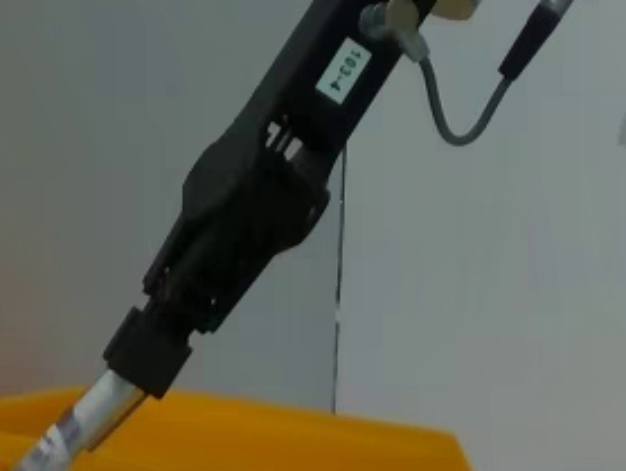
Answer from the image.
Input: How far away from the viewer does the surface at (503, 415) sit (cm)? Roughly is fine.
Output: 90 centimetres
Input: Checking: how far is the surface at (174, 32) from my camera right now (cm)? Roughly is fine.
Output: 74 centimetres
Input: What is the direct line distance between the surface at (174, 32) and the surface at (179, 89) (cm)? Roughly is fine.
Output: 3 centimetres
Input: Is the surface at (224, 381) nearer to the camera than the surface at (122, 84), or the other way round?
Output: The surface at (122, 84)
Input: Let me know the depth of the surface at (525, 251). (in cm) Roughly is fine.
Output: 89 centimetres
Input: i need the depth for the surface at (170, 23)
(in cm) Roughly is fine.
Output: 74 centimetres
